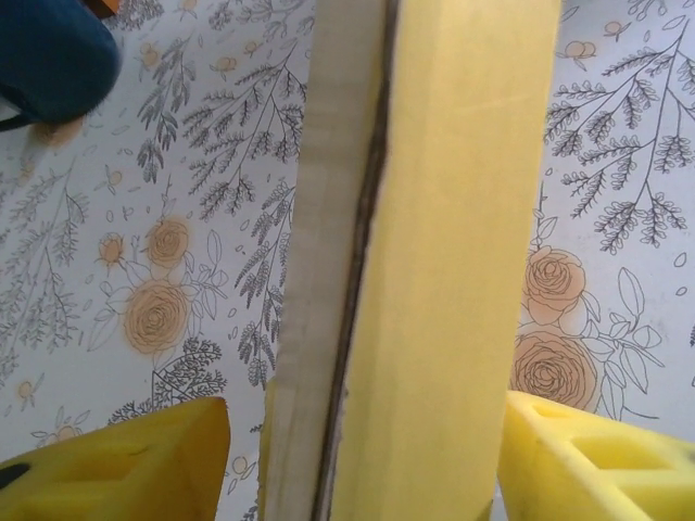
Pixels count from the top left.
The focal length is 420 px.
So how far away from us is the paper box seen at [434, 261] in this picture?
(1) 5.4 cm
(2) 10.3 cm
(1) 5.4 cm
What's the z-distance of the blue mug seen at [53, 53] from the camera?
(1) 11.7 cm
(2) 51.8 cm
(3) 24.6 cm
(3) 24.6 cm
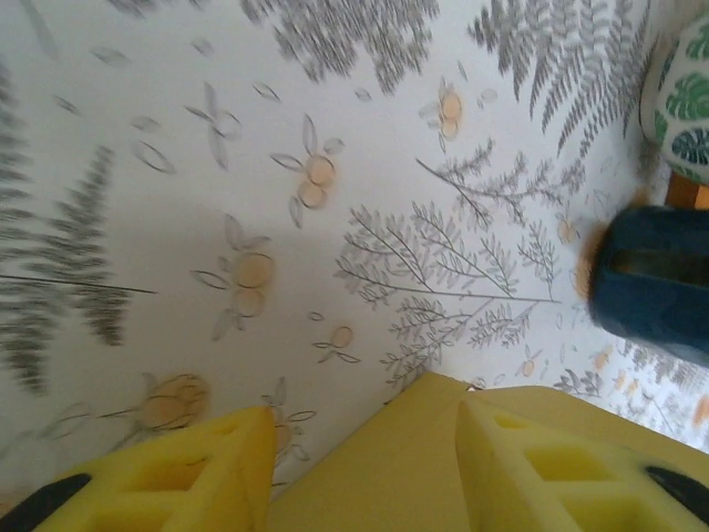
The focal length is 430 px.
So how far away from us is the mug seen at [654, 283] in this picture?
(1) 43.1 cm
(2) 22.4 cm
(2) 22.4 cm
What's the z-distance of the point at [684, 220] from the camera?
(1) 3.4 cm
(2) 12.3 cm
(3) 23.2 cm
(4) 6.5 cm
(3) 23.2 cm
